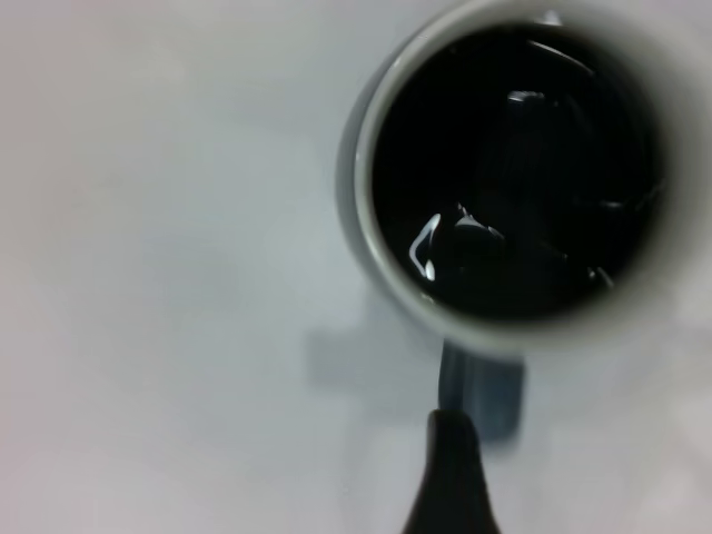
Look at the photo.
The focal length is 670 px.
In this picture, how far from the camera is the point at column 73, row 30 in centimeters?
26.0 centimetres.
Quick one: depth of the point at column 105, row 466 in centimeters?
28.5 centimetres.
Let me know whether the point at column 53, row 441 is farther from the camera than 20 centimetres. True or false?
True.
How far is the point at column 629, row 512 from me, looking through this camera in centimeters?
28.7 centimetres.
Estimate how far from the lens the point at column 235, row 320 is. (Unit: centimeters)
27.4 centimetres.
